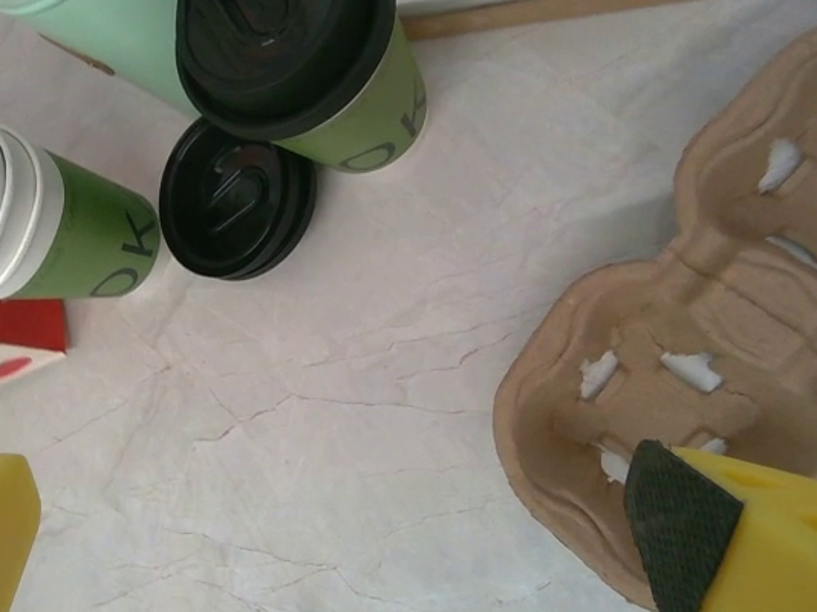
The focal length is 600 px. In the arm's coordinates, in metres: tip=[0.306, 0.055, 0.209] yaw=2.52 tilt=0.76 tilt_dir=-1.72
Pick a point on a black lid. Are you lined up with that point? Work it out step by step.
Black lid: pixel (288, 16)
Spot straight below the gripper: (492, 418)
Gap right in the image ~ -0.047 m
Gap up in the image ~ 0.137 m
Image right, in the arm's axes = (cos(yaw), sin(yaw)) = (cos(2.52), sin(2.52)) = (-0.813, 0.582)
Image up, in the arm's axes = (-sin(yaw), cos(yaw)) = (-0.582, -0.813)
Move = gap right * image right + gap up * image up = -0.047 * (-0.813, 0.582) + 0.137 * (-0.582, -0.813) = (-0.042, -0.139) m
Goal = tip + move = (0.306, 0.055) + (-0.042, -0.139) = (0.264, -0.084) m
Length of the move = sqrt((-0.042)**2 + (-0.139)**2) = 0.145 m
Lined up (within 0.02 m)? 0.145 >= 0.02, so no
